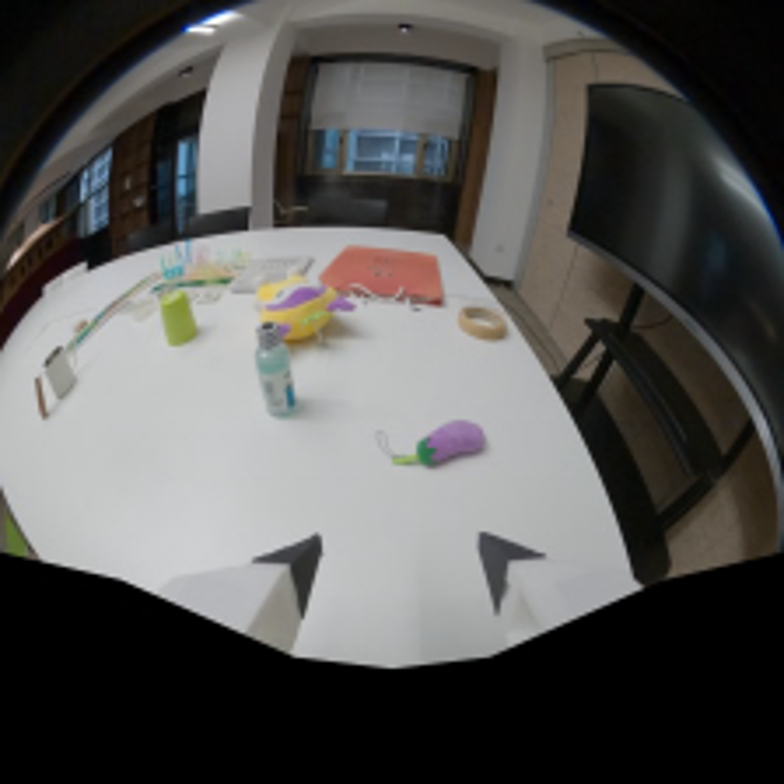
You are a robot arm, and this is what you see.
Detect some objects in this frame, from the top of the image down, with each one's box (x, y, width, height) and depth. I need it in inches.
1. black chair: [304, 192, 84, 36], 63.2 in
2. black chair: [186, 206, 62, 32], 54.1 in
3. red folder: [322, 245, 122, 59], 29.2 in
4. yellow purple plush toy: [256, 276, 98, 67], 17.5 in
5. green cup: [161, 290, 35, 56], 17.2 in
6. beige tape roll: [458, 308, 50, 32], 23.5 in
7. clear plastic bottle: [256, 322, 42, 94], 12.3 in
8. purple eggplant toy: [392, 420, 94, 46], 13.1 in

